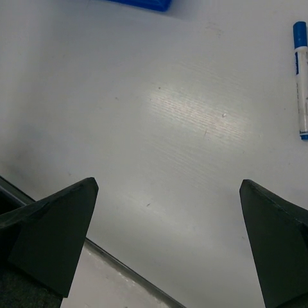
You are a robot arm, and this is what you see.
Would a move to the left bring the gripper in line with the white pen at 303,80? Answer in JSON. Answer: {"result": false}
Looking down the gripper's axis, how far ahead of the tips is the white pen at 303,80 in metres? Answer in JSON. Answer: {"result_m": 0.179}
